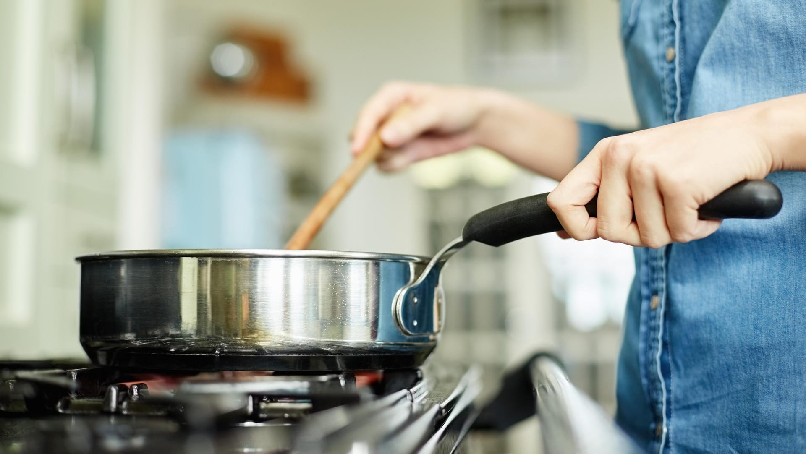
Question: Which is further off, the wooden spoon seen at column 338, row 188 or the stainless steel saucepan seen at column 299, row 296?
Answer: The wooden spoon

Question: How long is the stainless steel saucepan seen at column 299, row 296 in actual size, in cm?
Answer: 41 cm

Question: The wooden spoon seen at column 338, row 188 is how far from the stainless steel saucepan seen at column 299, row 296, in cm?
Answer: 21 cm

